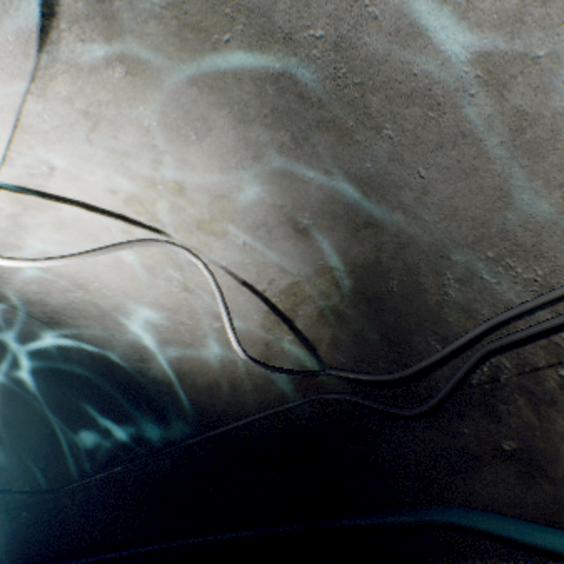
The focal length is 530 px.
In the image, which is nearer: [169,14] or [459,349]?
[169,14]

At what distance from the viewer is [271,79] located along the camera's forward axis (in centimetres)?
220

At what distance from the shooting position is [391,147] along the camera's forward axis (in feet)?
7.20

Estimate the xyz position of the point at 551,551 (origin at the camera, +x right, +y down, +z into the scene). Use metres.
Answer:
(1.19, 1.20, 2.13)

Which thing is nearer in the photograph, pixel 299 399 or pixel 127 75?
pixel 127 75

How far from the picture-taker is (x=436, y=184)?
2185 millimetres

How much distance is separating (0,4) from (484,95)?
1.60m

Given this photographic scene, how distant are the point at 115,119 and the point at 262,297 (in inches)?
49.6

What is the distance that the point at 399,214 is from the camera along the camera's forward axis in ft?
7.92

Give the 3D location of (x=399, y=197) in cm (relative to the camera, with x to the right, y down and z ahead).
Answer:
(53, -36, 235)

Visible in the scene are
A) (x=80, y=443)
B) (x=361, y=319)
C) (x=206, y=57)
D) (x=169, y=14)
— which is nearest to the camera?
(x=169, y=14)

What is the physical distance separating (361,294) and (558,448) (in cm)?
122

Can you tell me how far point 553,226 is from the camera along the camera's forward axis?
1.93 meters

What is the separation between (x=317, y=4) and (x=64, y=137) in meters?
1.43

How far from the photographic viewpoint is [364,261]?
2.70 m

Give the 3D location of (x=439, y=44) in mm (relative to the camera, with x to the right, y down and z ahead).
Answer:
(535, -780, 1790)

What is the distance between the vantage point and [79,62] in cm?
232

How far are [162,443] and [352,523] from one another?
209cm

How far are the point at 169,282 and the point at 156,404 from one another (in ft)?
4.64

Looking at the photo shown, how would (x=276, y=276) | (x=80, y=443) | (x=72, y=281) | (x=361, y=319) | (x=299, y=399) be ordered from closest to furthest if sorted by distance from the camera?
1. (x=361, y=319)
2. (x=276, y=276)
3. (x=299, y=399)
4. (x=72, y=281)
5. (x=80, y=443)

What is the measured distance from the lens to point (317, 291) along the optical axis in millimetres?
3009

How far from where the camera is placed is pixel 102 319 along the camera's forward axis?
4.14 meters

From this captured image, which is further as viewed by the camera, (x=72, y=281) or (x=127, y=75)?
(x=72, y=281)
